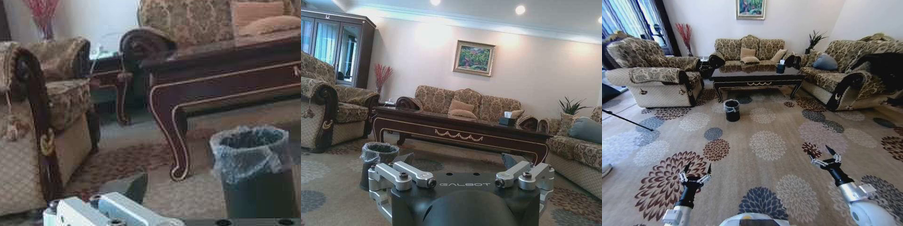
Question: what is distance of the bin at pixel (252, 164) to the camera
Reply in plain English.
Answer: The bin at pixel (252, 164) appears at a camera distance of 1.18 metres.

Question: Report the point-to-point distance between the bin at pixel (252, 164) and the spot at pixel (34, 12). Reply in plain English.
Answer: The distance from the bin at pixel (252, 164) to the spot at pixel (34, 12) is 3.01 metres.

Question: how far between the spot at pixel (117, 137) and the spot at pixel (287, 51)
Reply in plain English.
Answer: As the crow flies, the spot at pixel (117, 137) to the spot at pixel (287, 51) is 1.45 metres.

Question: The spot at pixel (216, 37) is how far from the camera? Reply in plain English.
Answer: Seen from the camera, the spot at pixel (216, 37) lies at a depth of 3.43 metres.

Question: Which is farther from the spot the photo was taken from, the spot at pixel (222, 19) or the spot at pixel (94, 161)? Reply in plain English.
Answer: Seen from the camera, of the spot at pixel (222, 19) and the spot at pixel (94, 161) the further one is the spot at pixel (222, 19).

Question: Is the spot at pixel (34, 12) farther from the camera than the spot at pixel (235, 179)?
Answer: yes

Question: How much is the distance from the spot at pixel (94, 161) to the spot at pixel (216, 37)? Reply in plain English.
Answer: The spot at pixel (94, 161) and the spot at pixel (216, 37) are 1.57 metres apart.

